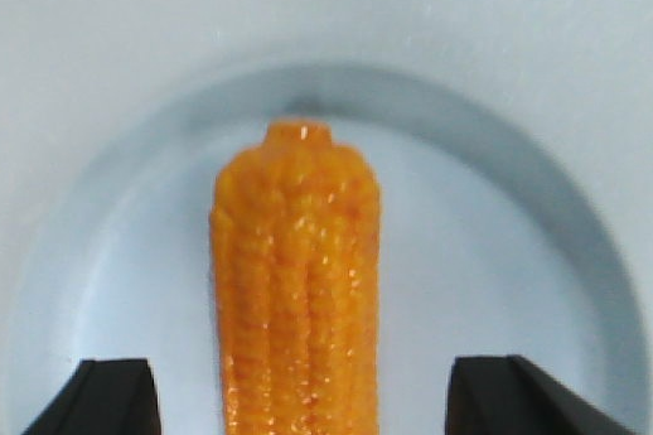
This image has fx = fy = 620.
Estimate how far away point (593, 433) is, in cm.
8.2
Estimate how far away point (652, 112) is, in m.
0.179
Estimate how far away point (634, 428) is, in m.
0.183
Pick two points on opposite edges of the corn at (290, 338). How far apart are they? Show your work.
Physical size ~ 4.2 cm
Edge pixels: (219, 338), (376, 338)
Apparent size = 376 - 219 = 157 px
